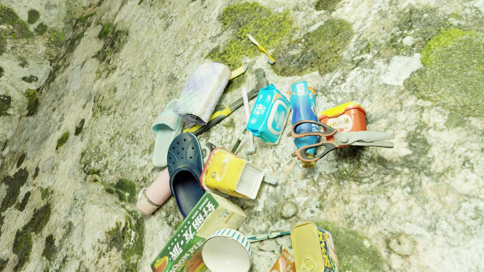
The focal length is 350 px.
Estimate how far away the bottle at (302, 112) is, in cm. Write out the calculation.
Edges: (301, 80), (309, 168)
True size ≈ 20.9 cm
Apparent size = √((309 - 301)² + (168 - 80)²) = 88 px
Depth = focal length × true size / apparent size = 350 × 20.9 / 88 = 83.1 cm
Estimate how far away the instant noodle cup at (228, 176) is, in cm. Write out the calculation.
Edges: (204, 165), (259, 187)
True size ≈ 14.5 cm
Apparent size = √((259 - 204)² + (187 - 165)²) = 59 px
Depth = focal length × true size / apparent size = 350 × 14.5 / 59 = 86.0 cm
